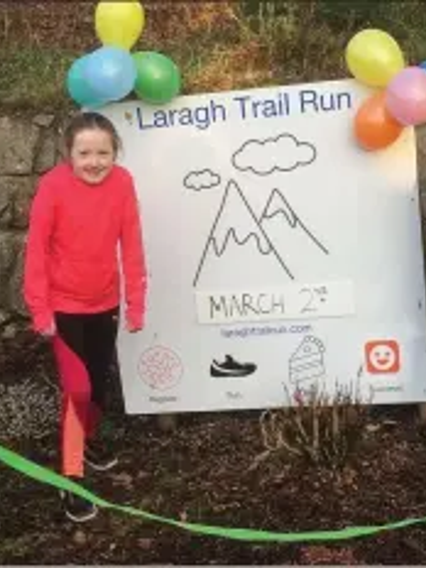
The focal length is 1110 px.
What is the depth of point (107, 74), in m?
4.406
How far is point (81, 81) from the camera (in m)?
4.477
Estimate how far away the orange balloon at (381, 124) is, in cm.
449.6
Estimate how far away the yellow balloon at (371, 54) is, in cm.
441.4
